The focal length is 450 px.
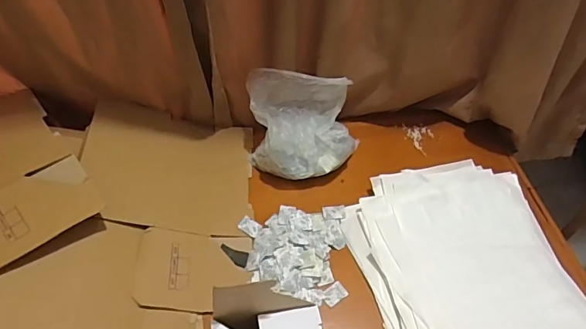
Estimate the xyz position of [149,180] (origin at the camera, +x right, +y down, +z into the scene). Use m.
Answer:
(-0.260, 0.029, 0.825)

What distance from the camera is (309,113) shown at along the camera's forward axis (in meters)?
0.89

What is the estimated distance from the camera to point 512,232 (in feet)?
2.66

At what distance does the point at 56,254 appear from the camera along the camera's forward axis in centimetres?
68.1

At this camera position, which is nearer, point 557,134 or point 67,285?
point 67,285

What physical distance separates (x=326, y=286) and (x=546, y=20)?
548 mm

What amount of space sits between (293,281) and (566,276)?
0.46 m

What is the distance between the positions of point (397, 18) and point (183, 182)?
19.29 inches

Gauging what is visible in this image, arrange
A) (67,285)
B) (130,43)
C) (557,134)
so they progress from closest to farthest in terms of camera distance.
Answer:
(67,285)
(130,43)
(557,134)

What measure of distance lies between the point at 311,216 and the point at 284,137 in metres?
0.15

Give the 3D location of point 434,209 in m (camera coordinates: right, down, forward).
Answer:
(0.259, 0.083, 0.830)

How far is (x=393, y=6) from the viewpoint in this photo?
782 millimetres

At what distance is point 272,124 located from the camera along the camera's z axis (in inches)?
32.78

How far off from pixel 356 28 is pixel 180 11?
1.028ft

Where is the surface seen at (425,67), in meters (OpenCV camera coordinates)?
(0.251, -0.183, 0.858)

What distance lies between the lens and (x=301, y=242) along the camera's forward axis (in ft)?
2.61

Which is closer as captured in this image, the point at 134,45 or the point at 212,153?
the point at 134,45

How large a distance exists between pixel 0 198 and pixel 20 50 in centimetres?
26.4

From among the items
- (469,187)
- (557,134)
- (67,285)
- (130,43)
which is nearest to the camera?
(67,285)

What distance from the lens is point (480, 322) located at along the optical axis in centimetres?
70.1

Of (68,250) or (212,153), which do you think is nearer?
(68,250)

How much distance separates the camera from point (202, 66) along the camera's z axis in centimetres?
78.1

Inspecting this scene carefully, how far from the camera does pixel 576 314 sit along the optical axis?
70.5cm
